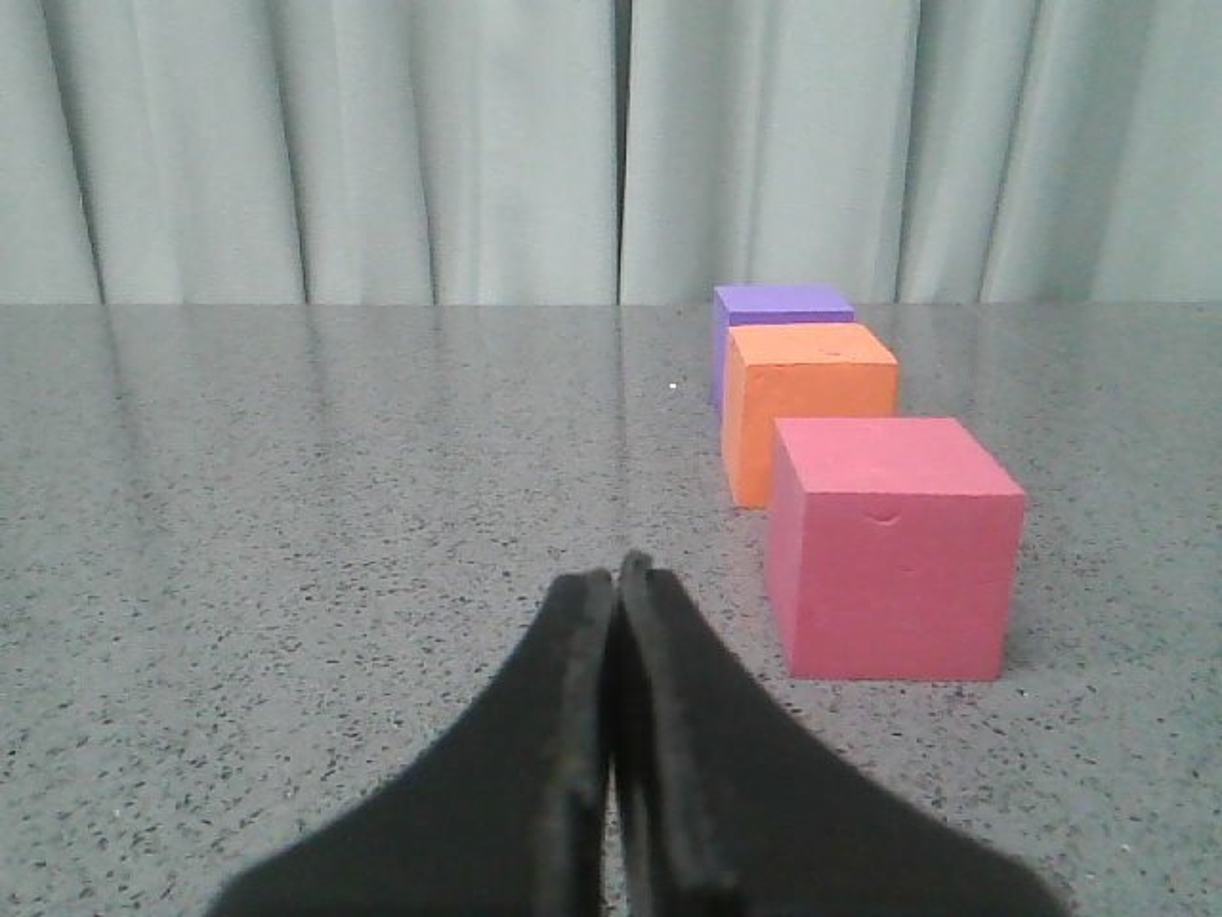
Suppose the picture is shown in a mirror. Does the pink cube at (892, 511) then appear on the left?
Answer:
yes
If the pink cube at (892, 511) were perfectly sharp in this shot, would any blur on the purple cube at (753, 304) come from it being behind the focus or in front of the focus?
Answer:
behind the focus
